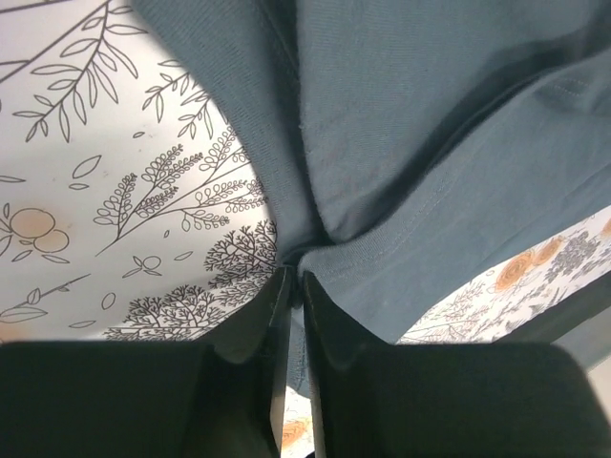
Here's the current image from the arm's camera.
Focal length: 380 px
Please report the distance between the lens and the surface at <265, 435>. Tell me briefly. About 0.082 metres.
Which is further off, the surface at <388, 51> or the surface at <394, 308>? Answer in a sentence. It would be the surface at <394, 308>.
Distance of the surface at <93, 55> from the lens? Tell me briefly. Roughly 0.087 metres.
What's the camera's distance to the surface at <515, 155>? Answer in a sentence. It's about 0.170 metres away.
